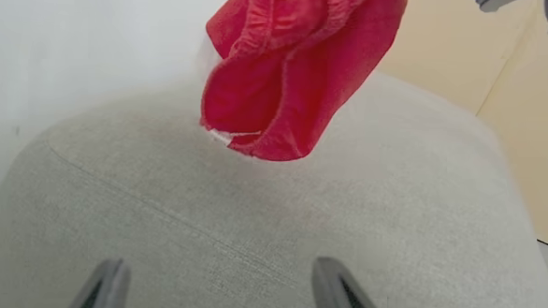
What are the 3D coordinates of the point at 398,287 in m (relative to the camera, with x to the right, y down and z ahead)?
(0.098, 0.106, 0.363)

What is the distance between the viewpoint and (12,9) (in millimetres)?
481

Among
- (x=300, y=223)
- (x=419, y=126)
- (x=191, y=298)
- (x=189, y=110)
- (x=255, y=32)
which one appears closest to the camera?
(x=255, y=32)

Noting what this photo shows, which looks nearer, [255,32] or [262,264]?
[255,32]

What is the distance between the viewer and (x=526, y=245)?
19.90 inches

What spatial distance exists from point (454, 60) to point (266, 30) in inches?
57.51

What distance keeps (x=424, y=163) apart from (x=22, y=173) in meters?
0.46

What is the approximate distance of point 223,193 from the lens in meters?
0.40

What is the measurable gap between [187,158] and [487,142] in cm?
60.6

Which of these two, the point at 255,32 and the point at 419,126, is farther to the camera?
the point at 419,126

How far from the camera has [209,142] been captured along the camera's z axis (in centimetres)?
45.5

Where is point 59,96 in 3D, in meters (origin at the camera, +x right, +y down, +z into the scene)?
(-0.288, -0.079, 0.601)

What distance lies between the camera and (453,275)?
395 millimetres

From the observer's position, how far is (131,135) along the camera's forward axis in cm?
43.2

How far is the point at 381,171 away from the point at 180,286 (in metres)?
0.27

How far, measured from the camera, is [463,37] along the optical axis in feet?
5.26

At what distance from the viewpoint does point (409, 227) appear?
0.44 m

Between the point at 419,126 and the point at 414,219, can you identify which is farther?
the point at 419,126

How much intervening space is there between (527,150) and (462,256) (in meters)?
1.42

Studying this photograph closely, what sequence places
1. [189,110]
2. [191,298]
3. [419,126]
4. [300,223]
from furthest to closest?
[419,126] > [189,110] > [300,223] > [191,298]

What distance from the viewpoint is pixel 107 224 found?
369mm

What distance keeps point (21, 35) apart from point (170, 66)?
35.3cm

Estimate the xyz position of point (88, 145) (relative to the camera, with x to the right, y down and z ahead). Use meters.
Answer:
(-0.172, -0.009, 0.413)
